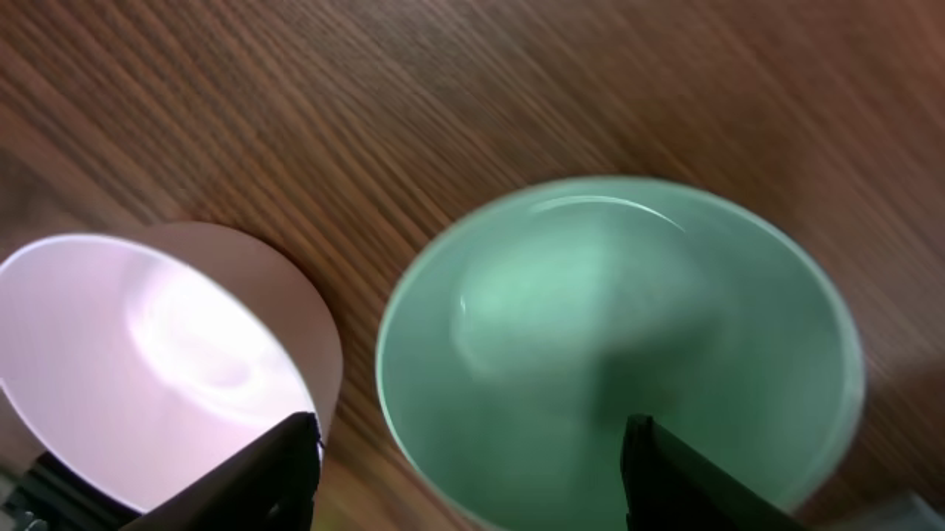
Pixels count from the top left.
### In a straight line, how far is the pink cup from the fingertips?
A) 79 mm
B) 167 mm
B

